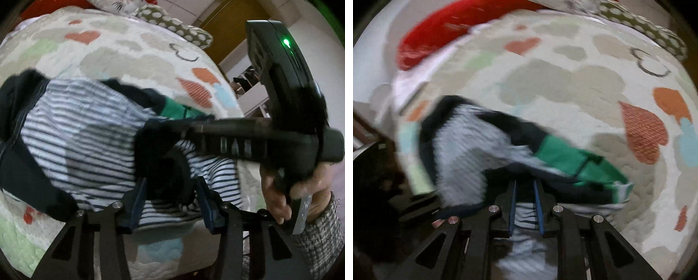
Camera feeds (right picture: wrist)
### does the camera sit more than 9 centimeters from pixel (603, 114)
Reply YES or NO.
YES

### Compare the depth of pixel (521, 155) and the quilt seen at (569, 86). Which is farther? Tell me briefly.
The quilt seen at (569, 86) is deeper.

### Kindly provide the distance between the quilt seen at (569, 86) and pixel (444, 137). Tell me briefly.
approx 19.3 centimeters

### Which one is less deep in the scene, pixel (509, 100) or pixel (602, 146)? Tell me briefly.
Pixel (602, 146), by the look of it.

